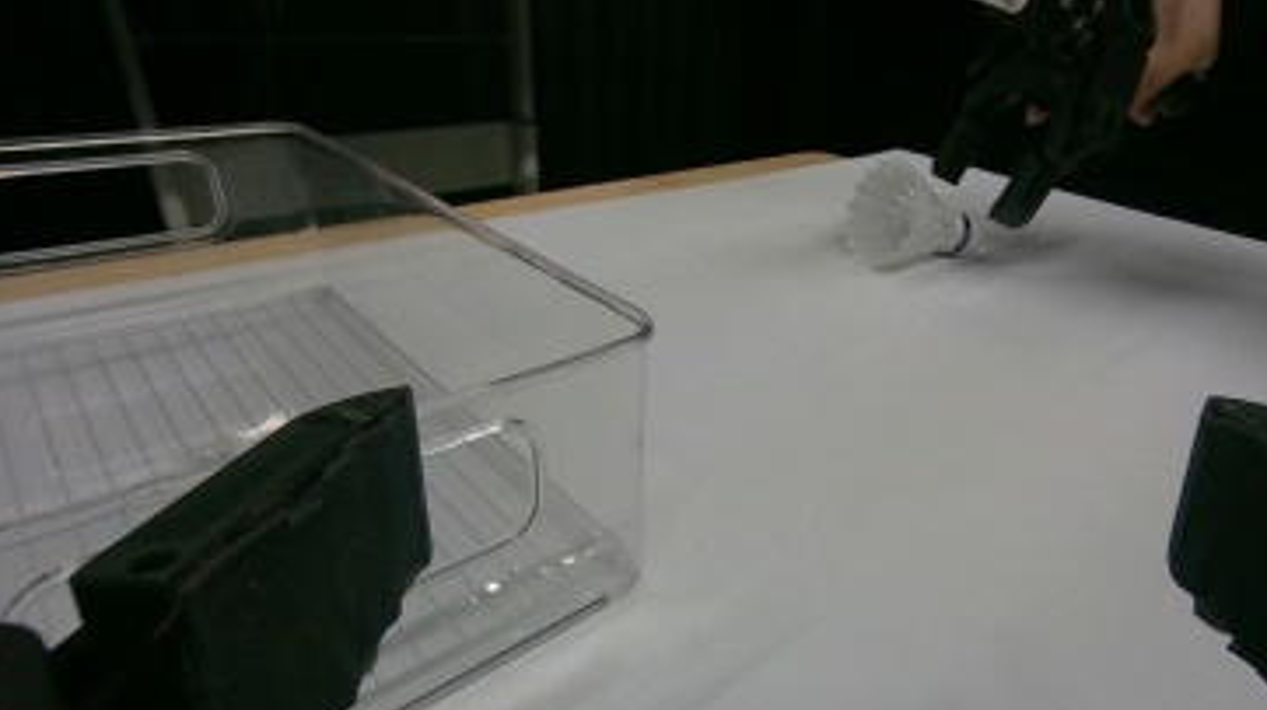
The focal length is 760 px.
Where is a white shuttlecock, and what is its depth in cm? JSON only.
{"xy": [904, 225], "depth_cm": 44.7}
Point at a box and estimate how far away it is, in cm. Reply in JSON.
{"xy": [236, 281], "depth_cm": 34.9}
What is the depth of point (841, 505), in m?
0.25
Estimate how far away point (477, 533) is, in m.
0.18
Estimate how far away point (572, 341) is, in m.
0.20
